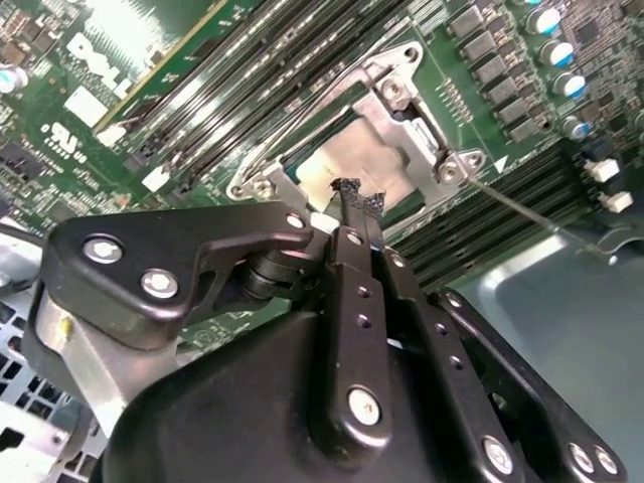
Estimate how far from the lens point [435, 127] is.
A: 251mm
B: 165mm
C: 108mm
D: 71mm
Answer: B
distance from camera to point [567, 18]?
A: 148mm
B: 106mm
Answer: A
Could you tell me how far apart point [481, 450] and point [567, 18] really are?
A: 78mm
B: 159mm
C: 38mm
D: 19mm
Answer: B
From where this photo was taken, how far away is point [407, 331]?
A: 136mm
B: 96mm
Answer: B
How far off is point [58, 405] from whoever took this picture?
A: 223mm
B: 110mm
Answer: A
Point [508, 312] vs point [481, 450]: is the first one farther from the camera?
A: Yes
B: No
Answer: A
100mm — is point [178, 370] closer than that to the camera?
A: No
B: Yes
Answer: B
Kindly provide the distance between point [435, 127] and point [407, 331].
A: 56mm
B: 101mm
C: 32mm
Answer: B
